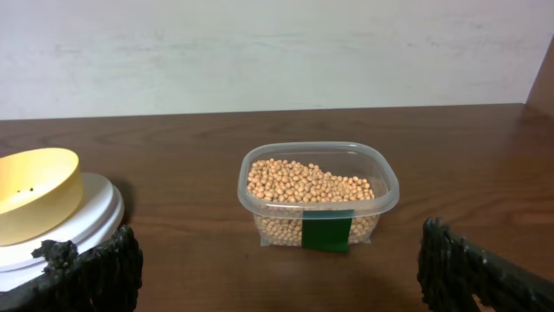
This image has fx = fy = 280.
The lateral move that lines the hand up with the beans at (309,184) is 35 mm right.
In the gripper's forward direction, the gap from the tips to the beans at (309,184) measures 182 mm.
